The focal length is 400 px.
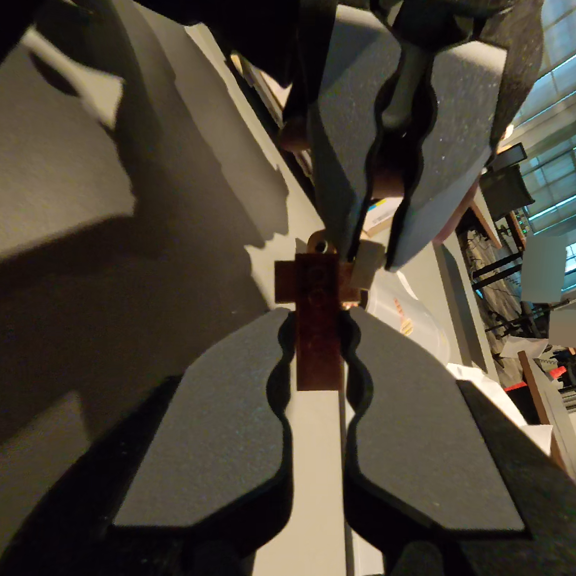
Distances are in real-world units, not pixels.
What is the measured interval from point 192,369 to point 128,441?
0.02m

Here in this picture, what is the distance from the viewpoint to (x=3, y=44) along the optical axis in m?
0.12

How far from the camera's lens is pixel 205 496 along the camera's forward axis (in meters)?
0.07

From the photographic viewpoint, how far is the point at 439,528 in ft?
0.19

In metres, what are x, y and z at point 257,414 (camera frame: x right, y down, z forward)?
(-0.006, 0.027, 0.082)

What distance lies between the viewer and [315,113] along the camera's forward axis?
147 mm

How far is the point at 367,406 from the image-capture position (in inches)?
3.29

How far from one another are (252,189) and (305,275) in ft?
0.59

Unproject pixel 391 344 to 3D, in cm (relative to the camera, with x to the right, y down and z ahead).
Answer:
(2.8, 1.6, 10.3)

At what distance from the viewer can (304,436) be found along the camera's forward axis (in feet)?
0.74

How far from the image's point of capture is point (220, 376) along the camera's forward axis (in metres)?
0.09

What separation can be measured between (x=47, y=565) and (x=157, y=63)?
0.29m

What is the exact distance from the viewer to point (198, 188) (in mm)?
258

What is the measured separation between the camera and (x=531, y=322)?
14.368ft

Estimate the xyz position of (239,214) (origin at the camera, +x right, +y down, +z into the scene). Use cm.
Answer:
(-3.1, -4.6, 27.8)
